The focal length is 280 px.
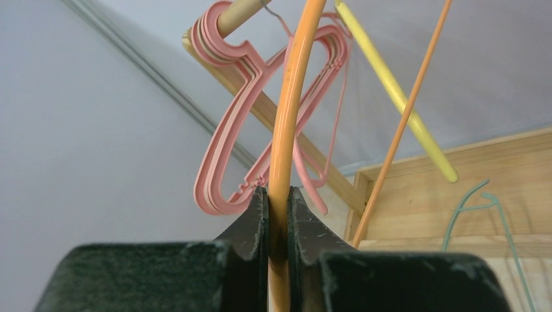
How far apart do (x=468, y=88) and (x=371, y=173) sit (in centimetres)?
30.3

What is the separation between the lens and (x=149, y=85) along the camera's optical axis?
2.581ft

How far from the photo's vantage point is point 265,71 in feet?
1.524

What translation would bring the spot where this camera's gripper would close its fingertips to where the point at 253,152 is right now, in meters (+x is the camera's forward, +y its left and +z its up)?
(0.823, 0.093, 0.032)

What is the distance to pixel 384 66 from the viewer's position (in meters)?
0.252

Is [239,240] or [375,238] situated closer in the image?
[239,240]

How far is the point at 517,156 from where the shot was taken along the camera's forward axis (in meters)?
0.564

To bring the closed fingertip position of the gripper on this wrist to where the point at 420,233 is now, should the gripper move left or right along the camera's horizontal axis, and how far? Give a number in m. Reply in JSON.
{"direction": "right", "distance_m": 0.295}

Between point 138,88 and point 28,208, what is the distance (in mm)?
381

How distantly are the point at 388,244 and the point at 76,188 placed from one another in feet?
2.199

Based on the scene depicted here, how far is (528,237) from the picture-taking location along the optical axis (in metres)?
0.441

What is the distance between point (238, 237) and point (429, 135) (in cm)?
20.7

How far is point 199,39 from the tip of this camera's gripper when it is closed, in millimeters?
327

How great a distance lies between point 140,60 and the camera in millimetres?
762

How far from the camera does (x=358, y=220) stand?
710mm

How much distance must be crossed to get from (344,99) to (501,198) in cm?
39.8

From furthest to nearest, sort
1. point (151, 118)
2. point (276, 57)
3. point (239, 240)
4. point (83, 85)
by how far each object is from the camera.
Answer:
point (151, 118) → point (83, 85) → point (276, 57) → point (239, 240)

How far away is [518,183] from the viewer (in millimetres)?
533

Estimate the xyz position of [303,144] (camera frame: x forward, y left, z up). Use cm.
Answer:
(58.2, -4.6, 2.4)

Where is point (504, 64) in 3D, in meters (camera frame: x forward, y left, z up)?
(0.566, -0.456, 0.188)

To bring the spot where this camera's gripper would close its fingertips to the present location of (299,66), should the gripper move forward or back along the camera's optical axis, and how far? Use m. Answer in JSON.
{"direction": "back", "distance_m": 0.023}

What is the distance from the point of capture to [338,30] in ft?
1.815

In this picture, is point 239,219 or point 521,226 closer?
point 239,219

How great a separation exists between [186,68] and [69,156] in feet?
1.148

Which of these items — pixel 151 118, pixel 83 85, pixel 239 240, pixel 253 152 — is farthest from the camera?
pixel 253 152

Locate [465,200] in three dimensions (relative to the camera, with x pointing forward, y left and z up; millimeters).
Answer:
(568, -376, -91)

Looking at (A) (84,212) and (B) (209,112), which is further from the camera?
(B) (209,112)
